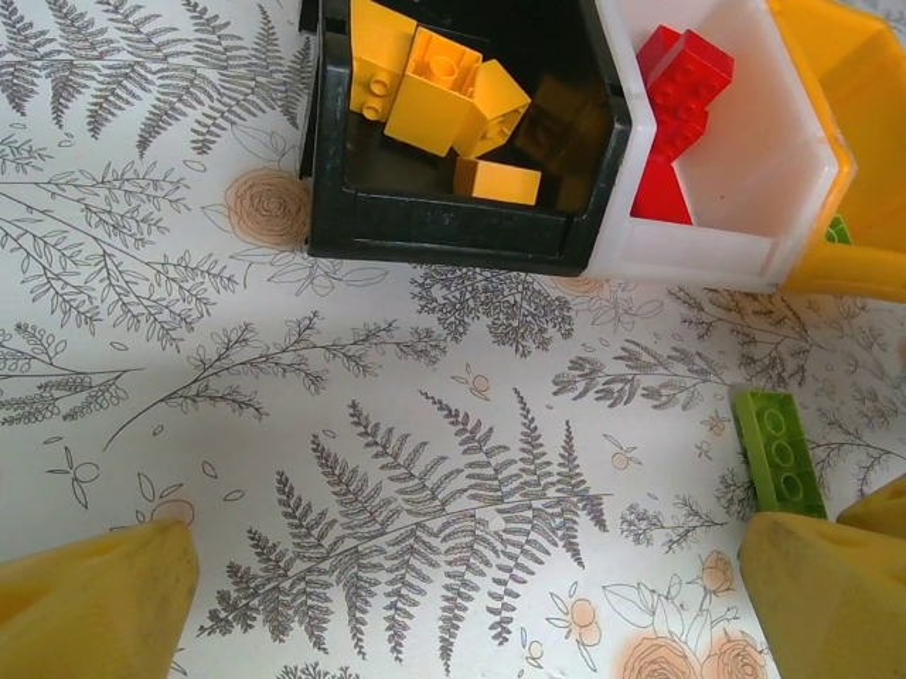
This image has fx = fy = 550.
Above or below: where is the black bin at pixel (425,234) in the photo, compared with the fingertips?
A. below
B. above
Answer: B
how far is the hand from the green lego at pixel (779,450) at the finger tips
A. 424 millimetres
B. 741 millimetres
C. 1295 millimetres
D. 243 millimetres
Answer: D
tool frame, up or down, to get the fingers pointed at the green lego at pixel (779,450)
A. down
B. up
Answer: A
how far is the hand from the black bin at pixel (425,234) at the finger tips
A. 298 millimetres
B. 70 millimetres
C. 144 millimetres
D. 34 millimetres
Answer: C
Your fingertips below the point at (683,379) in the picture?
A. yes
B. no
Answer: A
